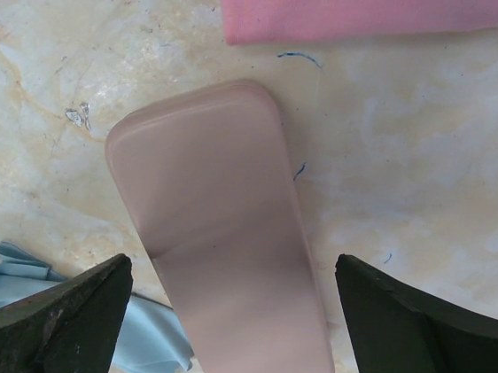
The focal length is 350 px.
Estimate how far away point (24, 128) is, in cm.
15.9
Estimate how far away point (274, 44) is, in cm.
13.7
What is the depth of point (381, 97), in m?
0.14
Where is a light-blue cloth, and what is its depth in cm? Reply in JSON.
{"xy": [152, 345], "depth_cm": 21.0}
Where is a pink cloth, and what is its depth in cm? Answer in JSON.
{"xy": [253, 21], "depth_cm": 12.0}
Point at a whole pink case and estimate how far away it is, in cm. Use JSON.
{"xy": [198, 159], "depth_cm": 13.1}
